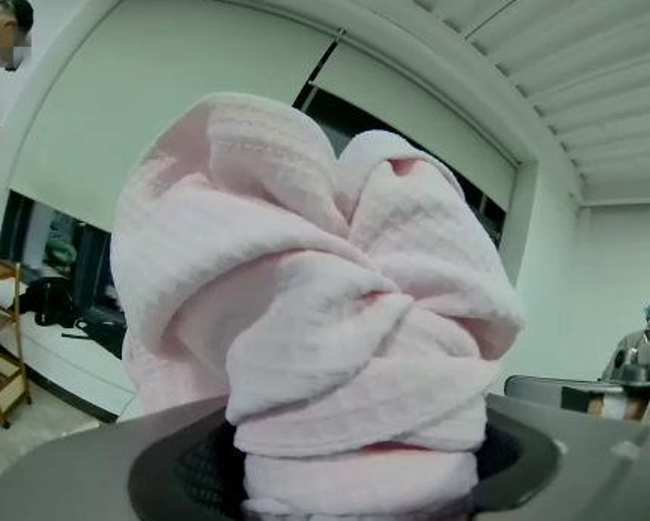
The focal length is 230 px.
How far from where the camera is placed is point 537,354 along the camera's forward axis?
4.402 ft

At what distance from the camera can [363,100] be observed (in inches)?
47.84

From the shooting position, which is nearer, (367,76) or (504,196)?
(367,76)

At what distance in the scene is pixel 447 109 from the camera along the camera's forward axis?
1349mm

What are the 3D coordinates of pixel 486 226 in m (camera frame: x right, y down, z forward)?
(1.237, -0.293, 1.494)

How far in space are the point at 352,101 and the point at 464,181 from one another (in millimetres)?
922

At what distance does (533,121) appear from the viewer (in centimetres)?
126.9

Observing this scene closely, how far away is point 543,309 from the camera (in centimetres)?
134.8

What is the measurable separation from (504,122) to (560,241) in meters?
1.18

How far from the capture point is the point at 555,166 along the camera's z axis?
4.547 feet

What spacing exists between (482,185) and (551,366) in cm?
191.9

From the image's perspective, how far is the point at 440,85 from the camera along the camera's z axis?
1247 millimetres

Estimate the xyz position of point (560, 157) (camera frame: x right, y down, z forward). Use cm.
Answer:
(215.0, -107.1, 139.2)

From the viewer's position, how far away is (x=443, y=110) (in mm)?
1340

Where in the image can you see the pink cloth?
(318, 294)

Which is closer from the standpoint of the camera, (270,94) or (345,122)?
(270,94)

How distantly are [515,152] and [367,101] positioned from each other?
1324 mm
